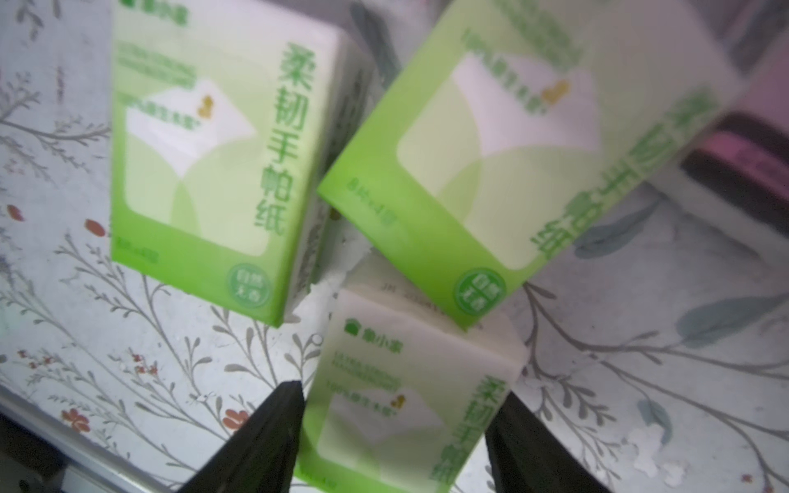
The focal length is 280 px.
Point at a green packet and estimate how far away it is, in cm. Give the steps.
Location: (406, 402)
Endpoints: (320, 356), (480, 437)
Apparent span = sqrt((480 - 320)**2 + (437 - 356)**2) = 179 px
True span ~ 5.0 cm
Distance = focal length * true span / apparent span = 280 * 5.0 / 179 = 7.8 cm
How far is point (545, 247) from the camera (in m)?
0.063
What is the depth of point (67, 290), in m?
0.120
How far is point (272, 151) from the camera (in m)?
0.065
